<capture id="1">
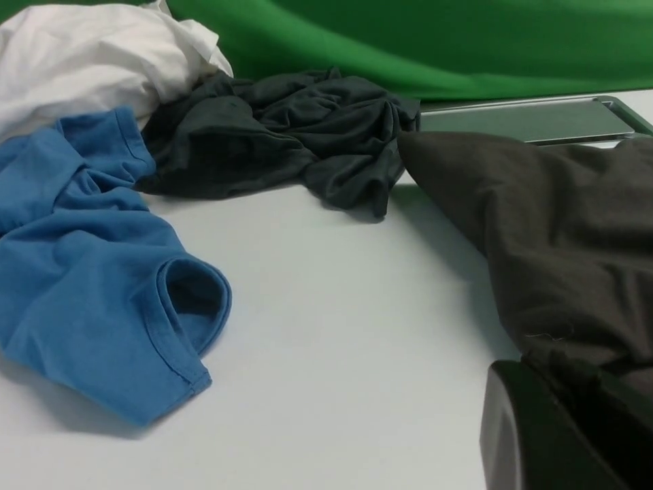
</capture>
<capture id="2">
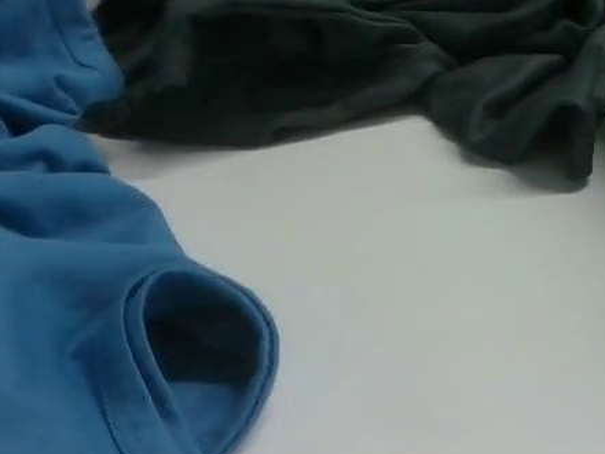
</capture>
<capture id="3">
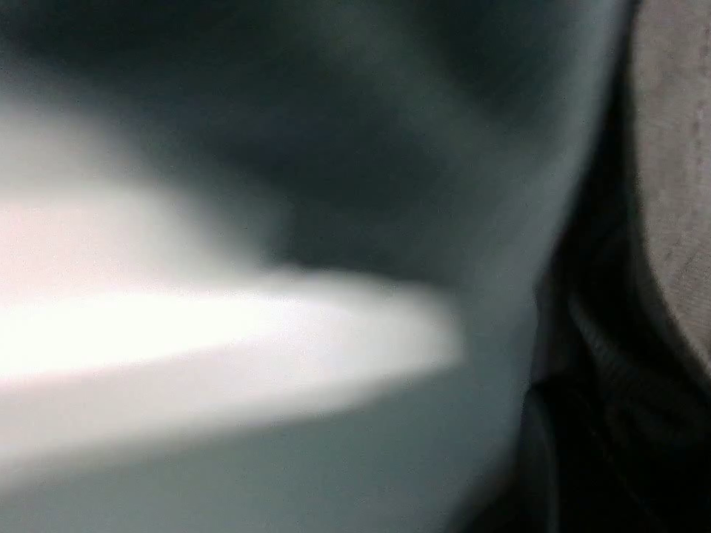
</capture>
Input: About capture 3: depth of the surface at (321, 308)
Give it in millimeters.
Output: 100 mm
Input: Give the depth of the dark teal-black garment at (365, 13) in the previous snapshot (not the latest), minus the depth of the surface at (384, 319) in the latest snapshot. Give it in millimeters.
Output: 397 mm
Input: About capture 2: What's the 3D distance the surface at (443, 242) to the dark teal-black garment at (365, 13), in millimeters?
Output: 113 mm
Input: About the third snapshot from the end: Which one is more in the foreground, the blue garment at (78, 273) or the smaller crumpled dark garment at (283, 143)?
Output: The blue garment
